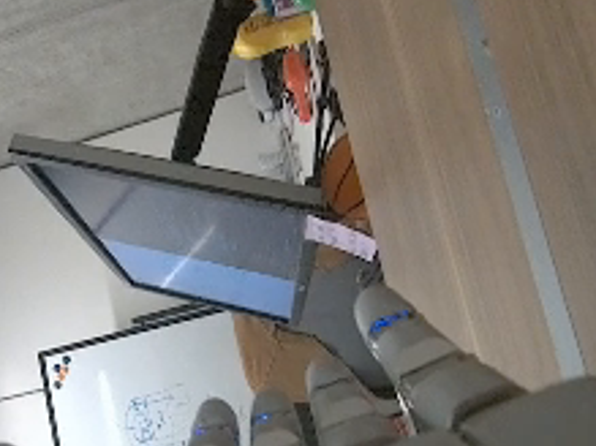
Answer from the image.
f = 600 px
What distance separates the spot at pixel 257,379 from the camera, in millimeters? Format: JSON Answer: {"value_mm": 1903}
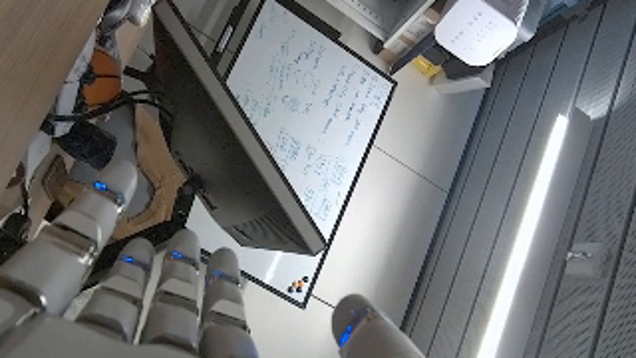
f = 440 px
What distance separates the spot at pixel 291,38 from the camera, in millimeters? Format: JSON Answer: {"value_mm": 2265}
